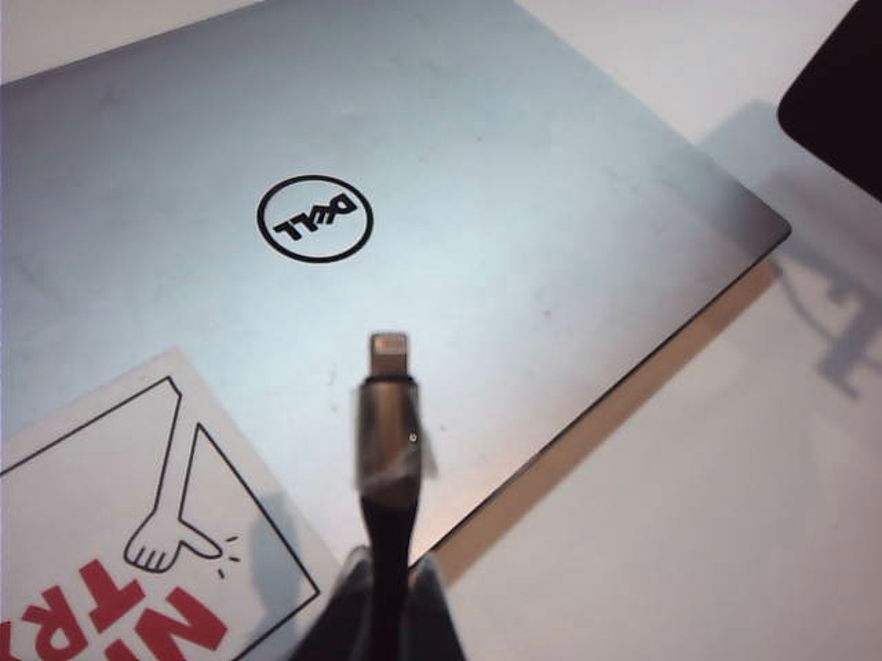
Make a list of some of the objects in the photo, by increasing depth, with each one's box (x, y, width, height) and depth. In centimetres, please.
black plastic object: [361, 497, 57, 164], 9.2 cm
white sticker: [0, 351, 338, 310], 16.4 cm
silver Dell laptop: [1, 0, 787, 558], 22.7 cm
black plastic object: [777, 0, 105, 201], 27.3 cm

